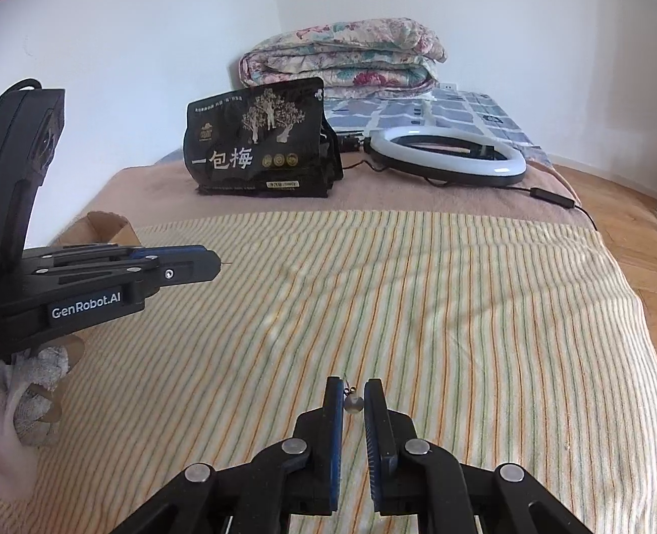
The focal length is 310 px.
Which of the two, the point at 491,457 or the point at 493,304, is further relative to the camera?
the point at 493,304

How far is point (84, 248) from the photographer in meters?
0.150

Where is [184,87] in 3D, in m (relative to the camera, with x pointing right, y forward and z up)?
(-0.474, 0.822, 0.601)

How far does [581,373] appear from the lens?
158 mm

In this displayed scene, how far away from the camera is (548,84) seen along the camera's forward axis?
1.038 meters

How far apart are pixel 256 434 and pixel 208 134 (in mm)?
405

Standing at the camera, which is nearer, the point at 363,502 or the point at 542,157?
the point at 363,502

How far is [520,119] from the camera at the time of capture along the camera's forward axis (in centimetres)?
122.7

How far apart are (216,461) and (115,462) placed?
87 millimetres

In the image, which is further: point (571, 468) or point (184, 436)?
point (184, 436)

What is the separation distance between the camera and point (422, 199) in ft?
1.176

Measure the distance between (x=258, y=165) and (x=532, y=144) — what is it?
0.624 m

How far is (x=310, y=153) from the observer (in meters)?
0.356

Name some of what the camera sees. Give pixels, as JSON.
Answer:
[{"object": "small grey pearl earring", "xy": [353, 404]}]

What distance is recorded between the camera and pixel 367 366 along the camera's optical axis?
0.636 ft

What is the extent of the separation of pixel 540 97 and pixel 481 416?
5.379ft

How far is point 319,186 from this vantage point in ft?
1.250

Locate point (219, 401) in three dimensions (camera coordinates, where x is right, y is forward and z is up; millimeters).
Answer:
(-75, 187, -88)
